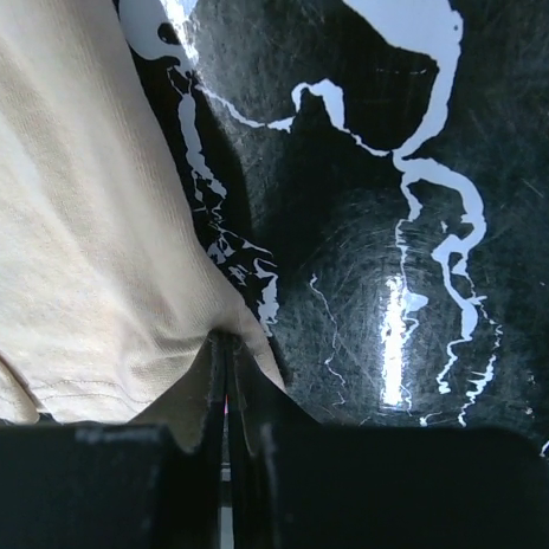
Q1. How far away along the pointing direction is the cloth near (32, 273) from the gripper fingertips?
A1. 1.5 cm

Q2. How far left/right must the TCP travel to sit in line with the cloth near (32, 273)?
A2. 6.0 cm left

